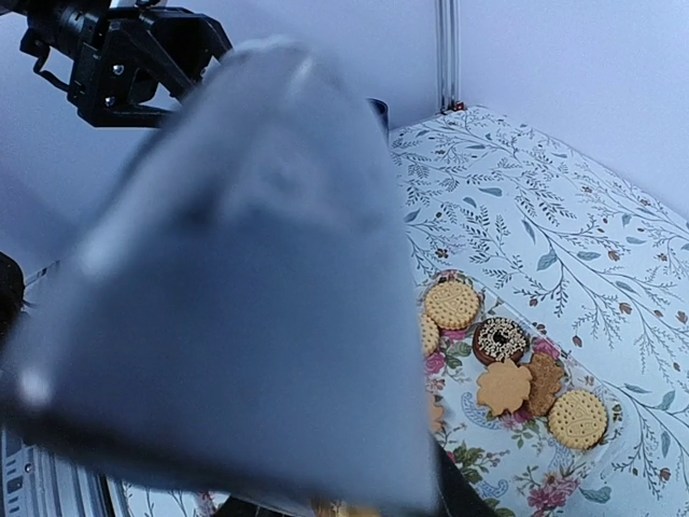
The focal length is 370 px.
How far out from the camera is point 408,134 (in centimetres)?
57.5

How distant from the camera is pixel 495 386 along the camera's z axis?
245mm

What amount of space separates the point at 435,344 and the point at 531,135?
0.439 meters

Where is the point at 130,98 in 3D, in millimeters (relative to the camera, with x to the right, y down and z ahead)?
(-131, -96, 182)

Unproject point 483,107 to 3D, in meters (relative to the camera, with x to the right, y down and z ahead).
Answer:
(0.263, -0.286, 0.629)

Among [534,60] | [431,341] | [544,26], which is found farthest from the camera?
[534,60]

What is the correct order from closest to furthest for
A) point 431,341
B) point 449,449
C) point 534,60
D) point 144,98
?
point 144,98 < point 449,449 < point 431,341 < point 534,60

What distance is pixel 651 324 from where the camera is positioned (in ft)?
0.870

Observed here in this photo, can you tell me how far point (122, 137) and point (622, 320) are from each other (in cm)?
63.1

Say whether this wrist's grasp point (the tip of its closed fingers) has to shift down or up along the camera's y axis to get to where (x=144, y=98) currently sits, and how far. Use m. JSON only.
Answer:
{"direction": "up", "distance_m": 0.159}

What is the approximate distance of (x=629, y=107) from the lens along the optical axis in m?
0.376

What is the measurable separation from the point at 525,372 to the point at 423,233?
7.87 inches

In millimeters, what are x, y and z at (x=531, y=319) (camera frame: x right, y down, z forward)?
(167, 56, 299)

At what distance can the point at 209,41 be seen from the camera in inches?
8.47

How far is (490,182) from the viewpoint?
45.1 centimetres

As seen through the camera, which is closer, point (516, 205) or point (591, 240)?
point (591, 240)

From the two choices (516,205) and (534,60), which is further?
(534,60)

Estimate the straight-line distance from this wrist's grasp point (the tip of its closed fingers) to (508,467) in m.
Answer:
0.188

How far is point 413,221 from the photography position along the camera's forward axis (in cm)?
41.6

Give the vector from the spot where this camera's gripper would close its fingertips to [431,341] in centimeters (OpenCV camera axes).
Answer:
(6.7, 1.6, 19.2)

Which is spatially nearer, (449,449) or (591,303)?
(449,449)

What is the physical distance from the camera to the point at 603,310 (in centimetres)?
29.0

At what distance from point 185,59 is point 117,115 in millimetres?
71

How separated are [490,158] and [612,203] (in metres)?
0.187

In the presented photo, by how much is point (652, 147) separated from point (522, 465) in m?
0.455

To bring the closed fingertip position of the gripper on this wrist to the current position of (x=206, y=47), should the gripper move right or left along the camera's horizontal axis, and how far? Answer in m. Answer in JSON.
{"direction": "left", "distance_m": 0.100}

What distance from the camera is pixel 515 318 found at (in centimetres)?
30.3
